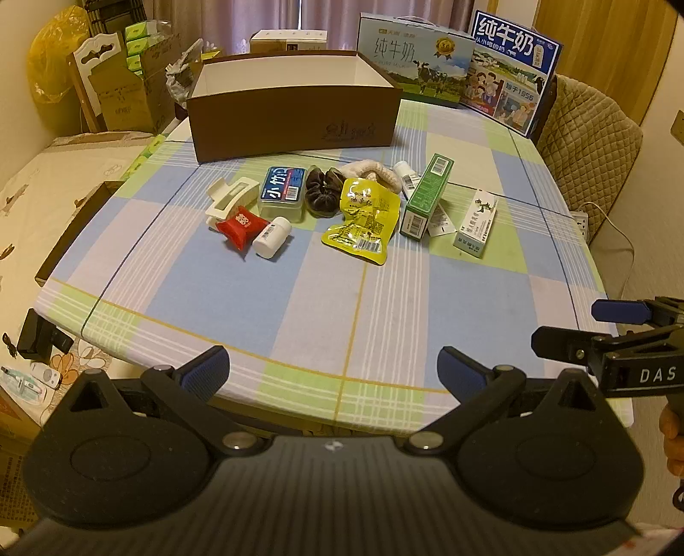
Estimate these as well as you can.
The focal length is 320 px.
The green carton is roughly 3.2 centimeters across.
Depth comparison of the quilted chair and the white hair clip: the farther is the quilted chair.
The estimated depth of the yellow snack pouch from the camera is 38.2 centimeters.
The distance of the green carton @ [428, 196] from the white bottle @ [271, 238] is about 19.0 centimeters.
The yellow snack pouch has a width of 7.3 centimeters.
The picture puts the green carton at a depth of 36.2 centimeters.
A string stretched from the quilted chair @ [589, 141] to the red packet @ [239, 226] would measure 99.2 centimeters.
